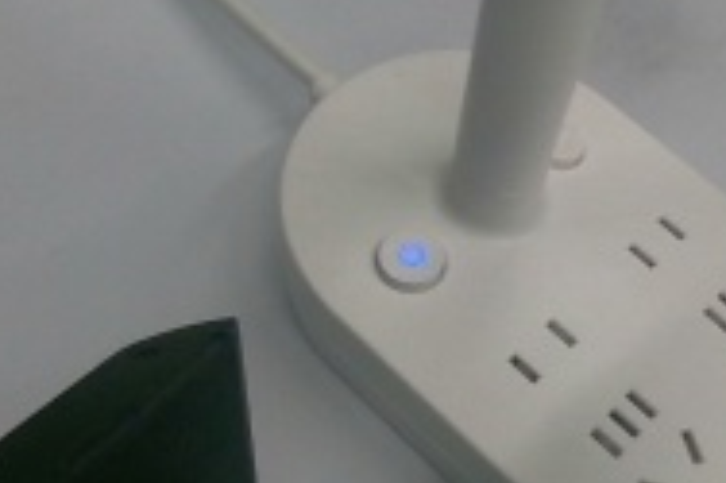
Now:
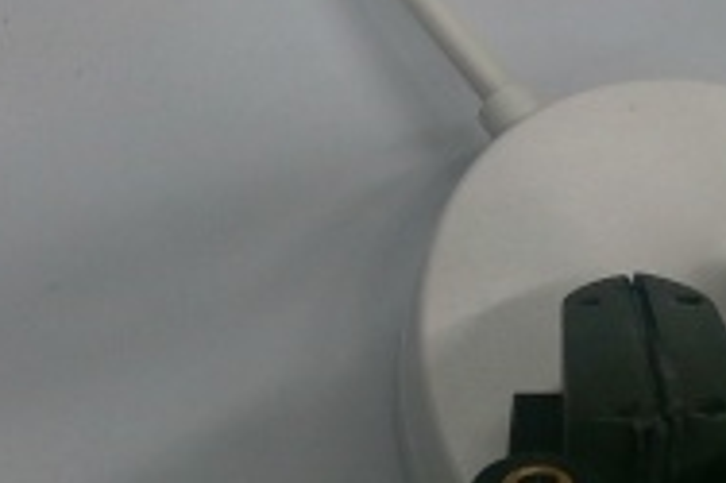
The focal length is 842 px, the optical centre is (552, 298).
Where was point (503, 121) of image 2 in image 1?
[319, 98]
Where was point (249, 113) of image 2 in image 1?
[157, 125]
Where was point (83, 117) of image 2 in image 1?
[48, 145]
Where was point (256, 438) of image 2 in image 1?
[199, 317]
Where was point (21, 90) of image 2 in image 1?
[3, 135]
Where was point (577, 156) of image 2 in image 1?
[365, 108]
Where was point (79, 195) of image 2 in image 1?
[56, 193]
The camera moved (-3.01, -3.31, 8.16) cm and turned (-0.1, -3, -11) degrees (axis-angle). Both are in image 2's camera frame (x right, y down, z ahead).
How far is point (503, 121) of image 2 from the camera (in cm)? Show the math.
In image 1: (319, 98)
Lens distortion: small
Without the rotation = (319, 98) rotated by (0.1, 3, 11) degrees = (407, 63)
Disparity in x = 407 - 503 = -96 px
Pixels from centre = 407 - 552 = -145 px
Depth = (focal length * move right - pixels from centre * move ahead) / disparity = (842 * (-3.01) - (-145) * 8.16) / (-96) = (-2534.42 - (-1183.2)) / (-96) = -1351.22 / (-96) = 14.1 cm
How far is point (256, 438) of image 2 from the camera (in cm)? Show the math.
In image 1: (199, 317)
Lens distortion: small
Without the rotation = (199, 317) rotated by (0.1, 3, 11) degrees = (252, 253)
Disparity in y = 253 - 438 = -185 px
Pixels from centre = 253 - 298 = -45 px
Depth = (focal length * move down - pixels from centre * move ahead) / disparity = (842 * (-3.31) - (-45) * 8.16) / (-185) = (-2787.02 - (-367.2)) / (-185) = -2419.82 / (-185) = 13.1 cm
